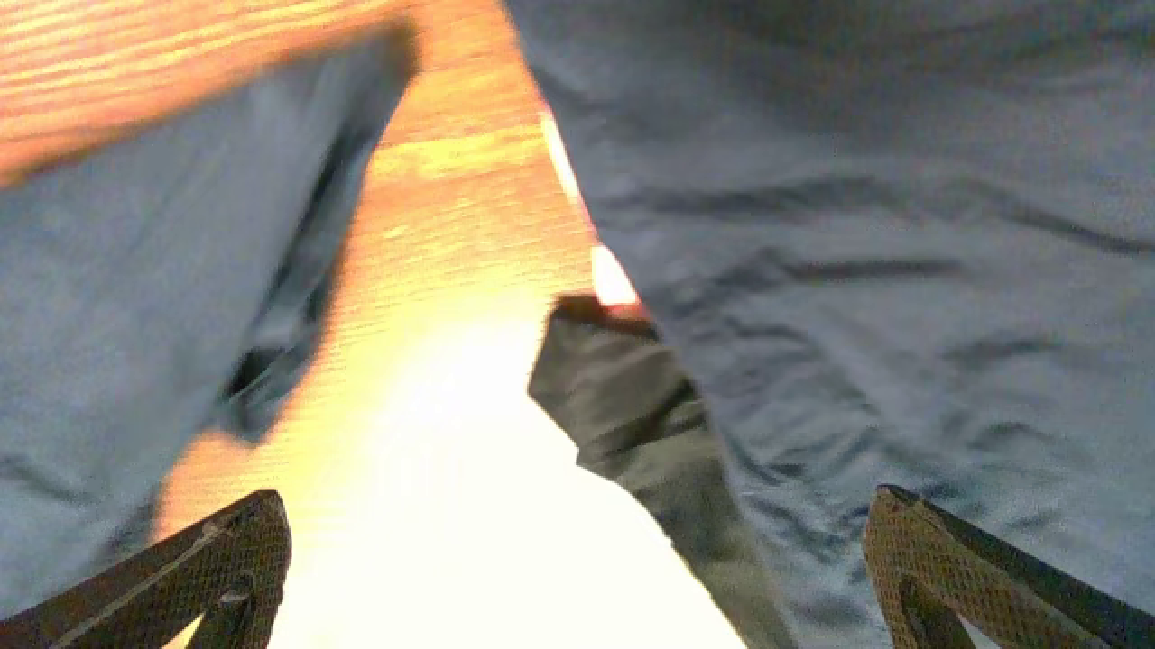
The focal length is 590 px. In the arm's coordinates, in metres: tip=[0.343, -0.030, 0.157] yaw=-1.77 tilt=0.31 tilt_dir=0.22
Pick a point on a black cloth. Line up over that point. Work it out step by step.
Black cloth: pixel (610, 388)
Where the gripper would land: (621, 355)
Error right in the image ≈ -0.004 m
Error up in the image ≈ -0.015 m
Image right, in the arm's axes = (cos(yaw), sin(yaw)) = (cos(-1.77), sin(-1.77)) = (-0.198, -0.980)
Image up, in the arm's axes = (-sin(yaw), cos(yaw)) = (0.980, -0.198)
Move = error right × image right + error up × image up = -0.004 × (-0.198, -0.980) + (-0.015) × (0.980, -0.198) = (-0.014, 0.007) m
New position = tip + move = (0.343, -0.030) + (-0.014, 0.007) = (0.329, -0.023) m
Distance to move = √((-0.014)² + 0.007²) = 0.016 m
Lined up before moving (within 0.02 m)? 0.016 < 0.02, so yes
